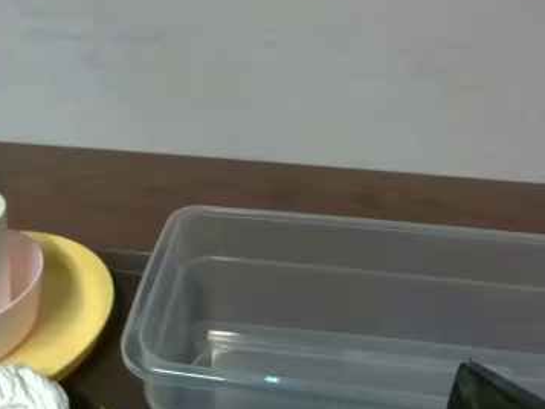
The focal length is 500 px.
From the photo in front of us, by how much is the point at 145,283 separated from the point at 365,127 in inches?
16.84

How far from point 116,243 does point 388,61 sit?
0.350 meters

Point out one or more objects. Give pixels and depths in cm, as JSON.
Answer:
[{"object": "white wall", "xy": [327, 43], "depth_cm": 55.5}]

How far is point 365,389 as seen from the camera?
0.624 feet

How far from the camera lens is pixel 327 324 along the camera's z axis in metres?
0.340

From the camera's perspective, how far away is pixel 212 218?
0.290 m

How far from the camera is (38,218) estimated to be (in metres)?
0.451

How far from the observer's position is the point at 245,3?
1.763 feet

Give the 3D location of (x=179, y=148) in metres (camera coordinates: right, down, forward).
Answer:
(-0.117, -0.069, 0.610)

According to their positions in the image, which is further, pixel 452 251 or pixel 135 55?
pixel 135 55

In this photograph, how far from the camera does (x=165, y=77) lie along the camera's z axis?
1.876 feet

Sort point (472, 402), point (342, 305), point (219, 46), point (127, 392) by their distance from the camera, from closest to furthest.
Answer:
point (472, 402)
point (127, 392)
point (342, 305)
point (219, 46)

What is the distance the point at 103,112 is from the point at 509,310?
47.6cm

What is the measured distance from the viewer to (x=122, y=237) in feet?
1.435

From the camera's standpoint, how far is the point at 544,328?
0.332 metres

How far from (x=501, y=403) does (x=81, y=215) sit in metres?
0.443

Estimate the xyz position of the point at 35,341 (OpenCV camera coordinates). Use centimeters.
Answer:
(-15.5, 9.0, 30.4)

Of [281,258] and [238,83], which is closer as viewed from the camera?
[281,258]
